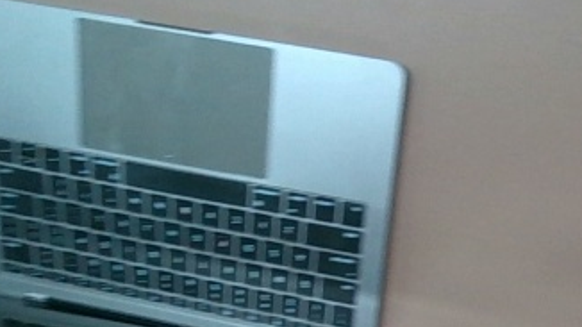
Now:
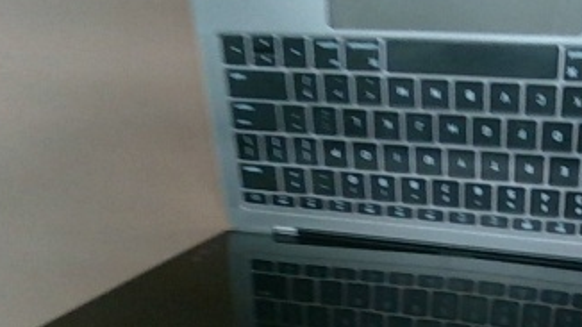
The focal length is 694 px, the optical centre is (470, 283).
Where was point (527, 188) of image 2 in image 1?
[226, 284]
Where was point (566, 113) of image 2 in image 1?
[253, 232]
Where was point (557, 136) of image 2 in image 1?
[247, 248]
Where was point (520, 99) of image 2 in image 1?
[220, 217]
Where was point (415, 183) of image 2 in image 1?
[142, 270]
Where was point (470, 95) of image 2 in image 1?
[184, 210]
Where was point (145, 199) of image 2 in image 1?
out of view
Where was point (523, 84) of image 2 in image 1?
[223, 207]
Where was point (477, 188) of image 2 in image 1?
[189, 280]
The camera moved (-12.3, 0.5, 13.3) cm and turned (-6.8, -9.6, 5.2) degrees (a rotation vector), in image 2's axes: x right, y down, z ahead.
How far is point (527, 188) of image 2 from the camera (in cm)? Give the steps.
In image 1: (226, 284)
Lens distortion: small
With the camera's turn undone = (226, 284) rotated by (6.8, 9.6, -5.2) degrees = (347, 219)
Shift in x = 347 − 527 = -180 px
Pixels from centre = 347 − 470 = -123 px
Depth = (focal length × move right − pixels from centre × move ahead) ÷ shift = (694 × (-12.3) − (-123) × 13.3) ÷ (-180) = (-8536.2 − (-1635.9)) ÷ (-180) = -6900.3 ÷ (-180) = 38.3 cm
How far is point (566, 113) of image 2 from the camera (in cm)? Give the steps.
In image 1: (253, 232)
Lens distortion: small
With the camera's turn undone = (253, 232) rotated by (6.8, 9.6, -5.2) degrees = (366, 166)
Shift in x = 366 − 566 = -200 px
Pixels from centre = 366 − 470 = -104 px
Depth = (focal length × move right − pixels from centre × move ahead) ÷ shift = (694 × (-12.3) − (-104) × 13.3) ÷ (-200) = (-8536.2 − (-1383.2)) ÷ (-200) = -7153 ÷ (-200) = 35.8 cm
